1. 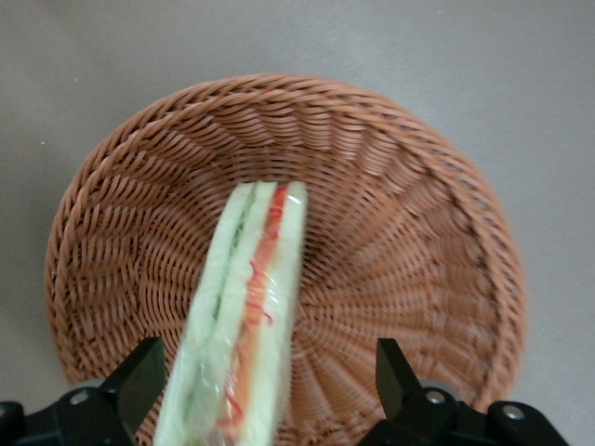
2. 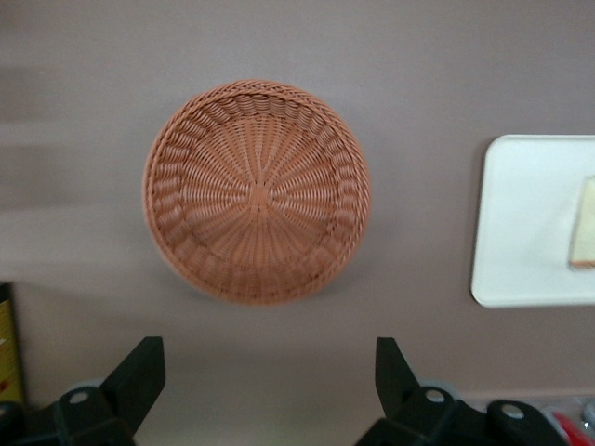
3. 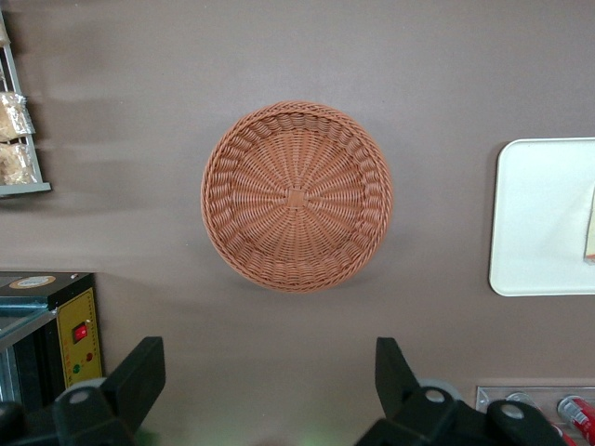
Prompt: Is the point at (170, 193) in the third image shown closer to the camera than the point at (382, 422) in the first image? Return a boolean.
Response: False

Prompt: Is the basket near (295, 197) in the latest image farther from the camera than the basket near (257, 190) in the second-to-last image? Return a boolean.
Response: True

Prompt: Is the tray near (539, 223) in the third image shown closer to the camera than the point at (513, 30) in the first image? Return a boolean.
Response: False

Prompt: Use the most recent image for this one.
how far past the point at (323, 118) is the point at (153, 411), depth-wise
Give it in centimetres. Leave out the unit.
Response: 15.5

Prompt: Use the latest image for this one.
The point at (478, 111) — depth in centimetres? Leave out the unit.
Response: 57.6

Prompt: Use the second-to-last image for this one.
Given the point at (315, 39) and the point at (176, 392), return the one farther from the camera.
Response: point at (176, 392)

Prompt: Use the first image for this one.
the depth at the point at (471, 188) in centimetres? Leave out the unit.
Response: 19.1

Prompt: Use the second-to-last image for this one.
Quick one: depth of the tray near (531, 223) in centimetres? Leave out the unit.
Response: 55.7

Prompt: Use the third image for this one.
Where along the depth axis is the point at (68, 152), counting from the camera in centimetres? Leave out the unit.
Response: 60.2

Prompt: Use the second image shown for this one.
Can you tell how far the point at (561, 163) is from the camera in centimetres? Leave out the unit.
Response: 54.1

